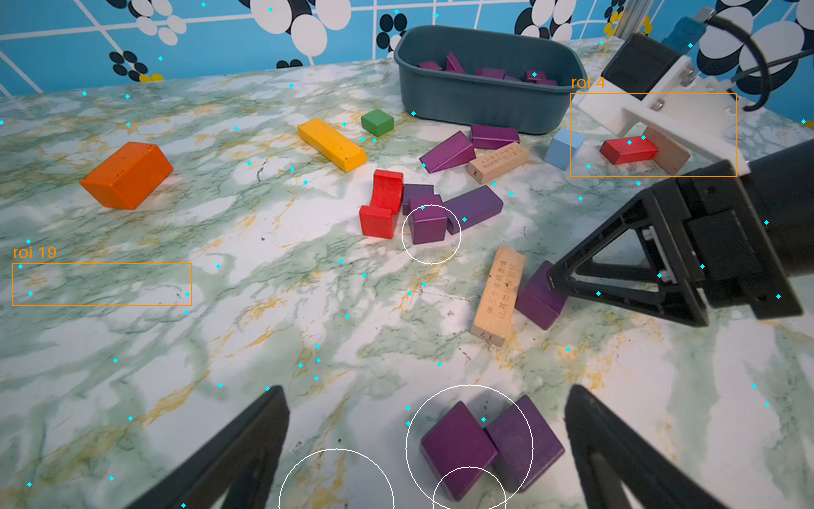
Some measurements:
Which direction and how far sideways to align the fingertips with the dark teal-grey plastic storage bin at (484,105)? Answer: 8.0 centimetres right.
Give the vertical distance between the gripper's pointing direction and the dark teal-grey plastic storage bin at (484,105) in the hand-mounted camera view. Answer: 6.5 centimetres up.
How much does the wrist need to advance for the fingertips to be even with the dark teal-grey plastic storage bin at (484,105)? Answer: 32.8 centimetres.
